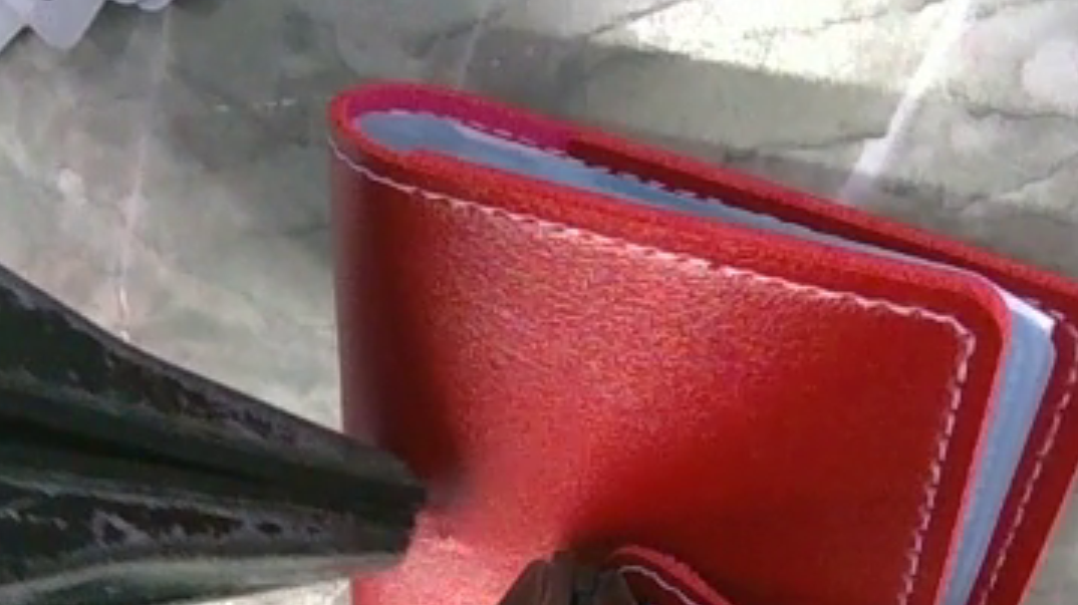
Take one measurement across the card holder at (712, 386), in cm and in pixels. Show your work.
Real size ≈ 7.8 cm
Edge pixels: (344, 386), (1028, 580)
Apparent size = √((1028 − 344)² + (580 − 386)²) = 711 px
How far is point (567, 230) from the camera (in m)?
0.126
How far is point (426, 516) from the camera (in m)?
0.153
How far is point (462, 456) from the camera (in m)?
0.146
